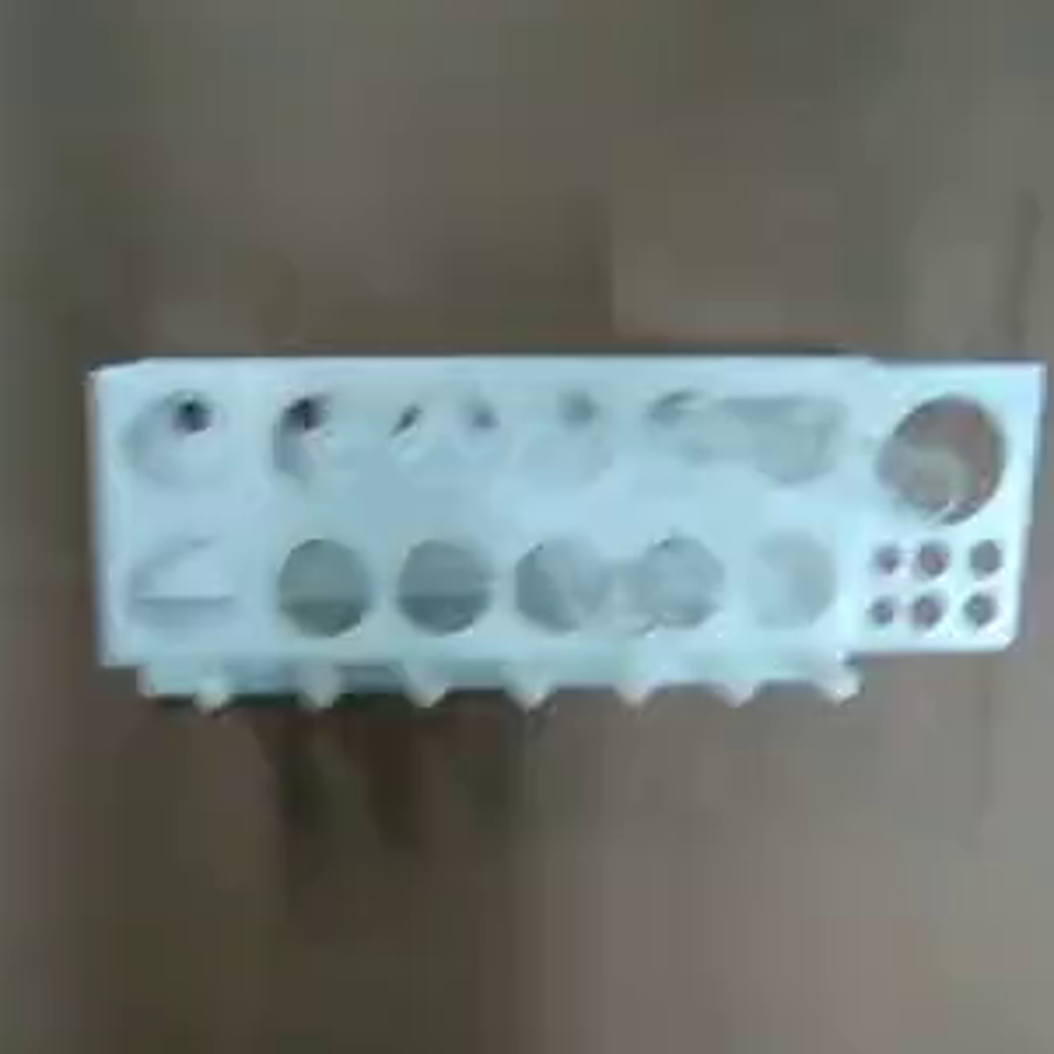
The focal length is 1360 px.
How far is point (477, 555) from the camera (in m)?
0.314
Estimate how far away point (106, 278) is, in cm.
38.3
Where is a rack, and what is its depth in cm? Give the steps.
Location: (565, 516)
Edges: (97, 533), (1028, 524)
Size in the image = sqrt((1028 - 97)^2 + (533 - 524)^2) = 931 px
Actual size: about 22.2 cm
Depth = focal length * actual size / size in the image = 1360 * 22.2 / 931 = 32.4 cm
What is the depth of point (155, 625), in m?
0.313
